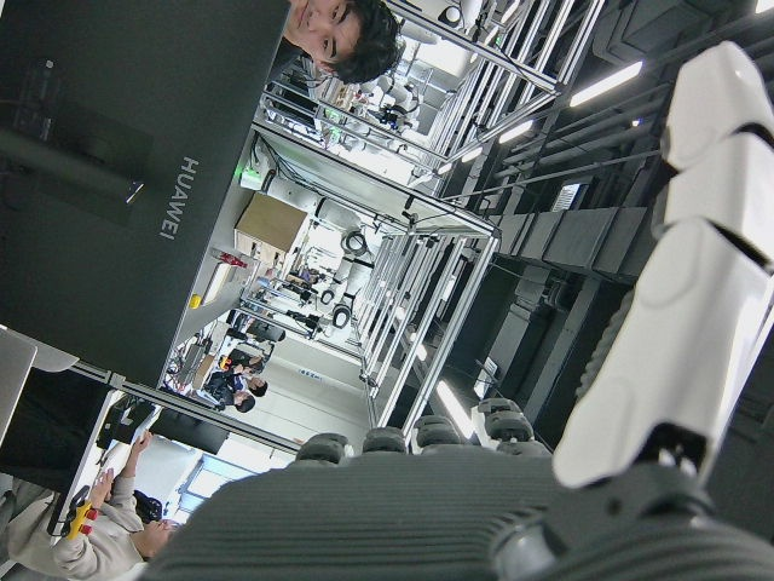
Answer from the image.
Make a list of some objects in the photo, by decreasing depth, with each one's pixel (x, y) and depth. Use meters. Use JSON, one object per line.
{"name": "yellow object", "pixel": [81, 511], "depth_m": 2.315}
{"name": "black monitor", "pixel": [125, 124], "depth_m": 0.680}

